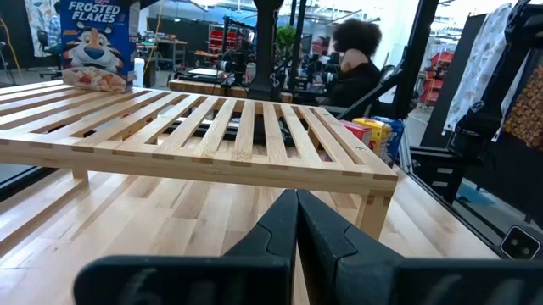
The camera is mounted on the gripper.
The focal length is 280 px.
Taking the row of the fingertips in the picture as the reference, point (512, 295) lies below it.
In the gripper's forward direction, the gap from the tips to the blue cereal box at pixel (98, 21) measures 27 cm.
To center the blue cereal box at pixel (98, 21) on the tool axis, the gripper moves 22 cm to the left and 9 cm up.
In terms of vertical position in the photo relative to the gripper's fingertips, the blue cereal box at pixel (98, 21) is further up.
